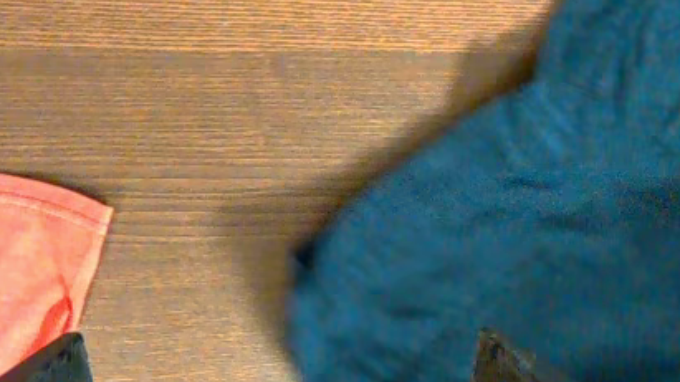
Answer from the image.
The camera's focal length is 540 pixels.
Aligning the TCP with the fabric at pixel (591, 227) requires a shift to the right.
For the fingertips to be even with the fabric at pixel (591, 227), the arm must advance 217 millimetres.
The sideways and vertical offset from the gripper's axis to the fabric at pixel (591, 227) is 193 millimetres right and 109 millimetres down.
